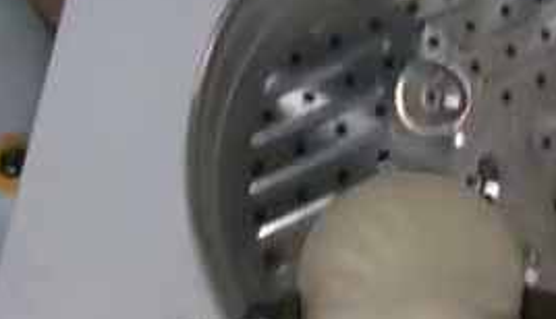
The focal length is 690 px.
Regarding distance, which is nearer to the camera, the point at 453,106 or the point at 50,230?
the point at 453,106

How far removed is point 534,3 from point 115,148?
1.037 ft

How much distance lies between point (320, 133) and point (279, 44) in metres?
0.06

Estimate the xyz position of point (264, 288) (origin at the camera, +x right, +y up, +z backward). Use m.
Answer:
(-0.006, -0.067, -0.360)

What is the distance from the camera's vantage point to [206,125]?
0.32 meters

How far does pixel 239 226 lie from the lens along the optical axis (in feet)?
1.18

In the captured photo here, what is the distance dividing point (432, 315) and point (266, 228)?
0.16 meters

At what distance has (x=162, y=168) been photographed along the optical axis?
0.53 meters

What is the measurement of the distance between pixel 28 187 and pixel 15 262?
0.174ft

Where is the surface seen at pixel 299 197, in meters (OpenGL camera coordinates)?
(0.013, -0.021, -0.373)

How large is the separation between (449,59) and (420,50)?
0.058 feet

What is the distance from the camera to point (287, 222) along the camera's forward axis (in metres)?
0.37

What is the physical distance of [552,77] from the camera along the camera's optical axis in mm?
385

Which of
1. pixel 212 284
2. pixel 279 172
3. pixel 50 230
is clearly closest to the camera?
pixel 212 284

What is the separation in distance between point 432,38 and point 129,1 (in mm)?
264

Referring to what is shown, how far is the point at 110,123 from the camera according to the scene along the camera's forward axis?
53.5cm

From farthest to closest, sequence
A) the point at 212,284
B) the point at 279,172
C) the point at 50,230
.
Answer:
1. the point at 50,230
2. the point at 279,172
3. the point at 212,284

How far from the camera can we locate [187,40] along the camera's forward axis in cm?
54.7

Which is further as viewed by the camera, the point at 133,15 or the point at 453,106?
the point at 133,15

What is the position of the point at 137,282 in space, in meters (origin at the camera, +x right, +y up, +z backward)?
(-0.098, -0.089, -0.514)

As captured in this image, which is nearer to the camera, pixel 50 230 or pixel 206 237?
pixel 206 237

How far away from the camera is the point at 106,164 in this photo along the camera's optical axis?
0.53 meters

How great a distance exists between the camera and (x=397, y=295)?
0.22 m
